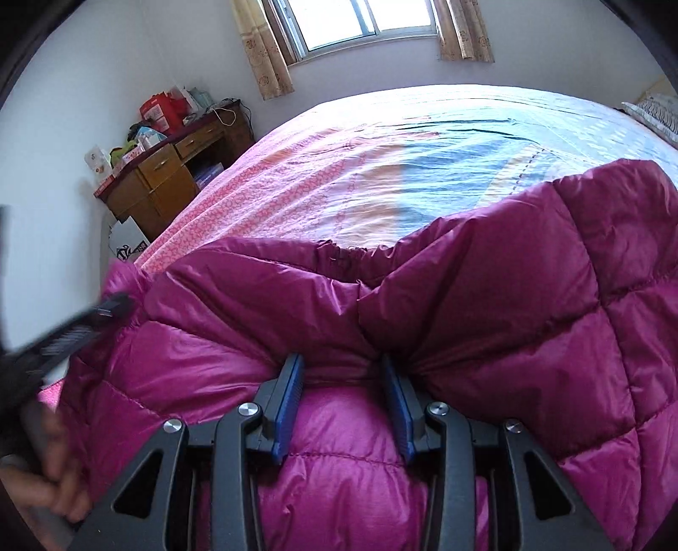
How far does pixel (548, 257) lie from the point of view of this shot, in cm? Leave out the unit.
7.5
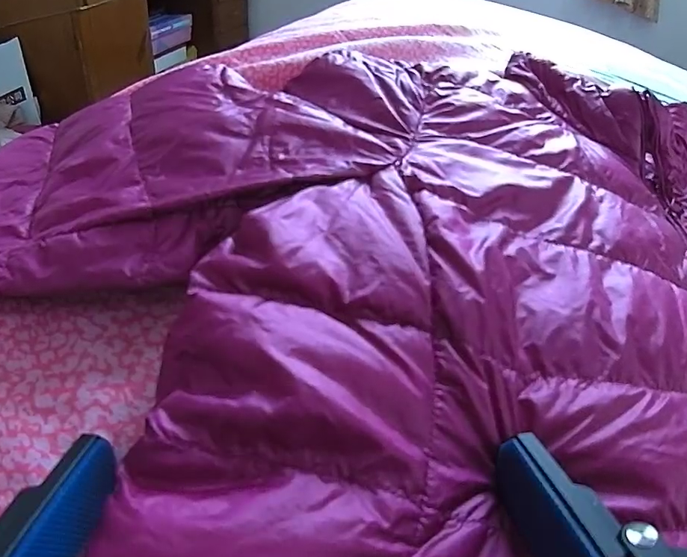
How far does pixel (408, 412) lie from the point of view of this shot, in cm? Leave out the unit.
9.2
